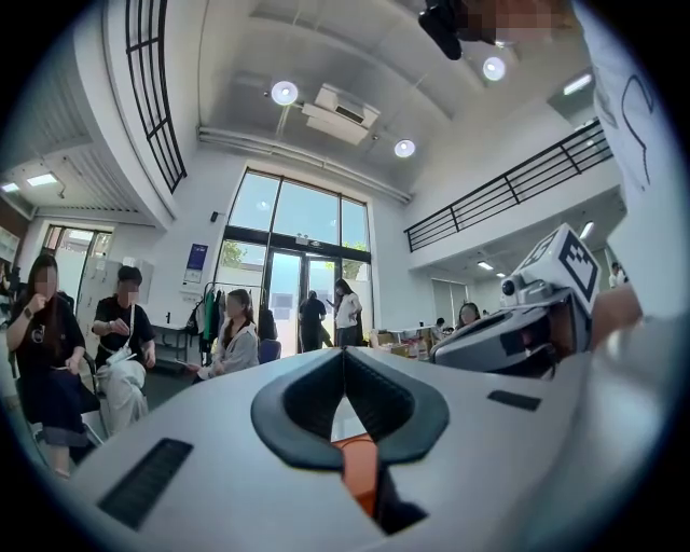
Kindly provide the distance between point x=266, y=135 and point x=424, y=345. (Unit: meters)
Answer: 6.46 m
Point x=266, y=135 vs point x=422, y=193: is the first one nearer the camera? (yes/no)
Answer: yes
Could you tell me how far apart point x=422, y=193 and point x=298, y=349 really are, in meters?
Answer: 5.32 m
